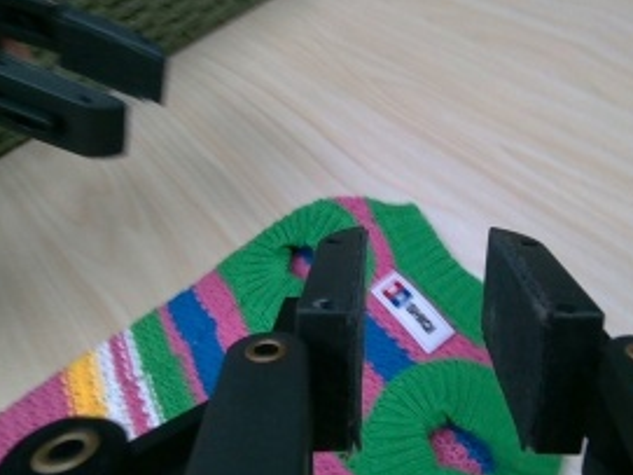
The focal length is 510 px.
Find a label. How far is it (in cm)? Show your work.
Pixel: (395, 291)
Edges: (384, 280), (441, 342)
Size in the image = sqrt((441 - 384)^2 + (342 - 280)^2) = 84 px
True size: about 3.5 cm
Depth = focal length * true size / size in the image = 510 * 3.5 / 84 = 21.2 cm
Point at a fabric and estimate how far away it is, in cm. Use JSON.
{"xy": [440, 459], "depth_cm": 17.5}
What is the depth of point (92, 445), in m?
0.055
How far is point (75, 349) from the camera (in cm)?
23.5
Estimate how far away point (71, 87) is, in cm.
16.5
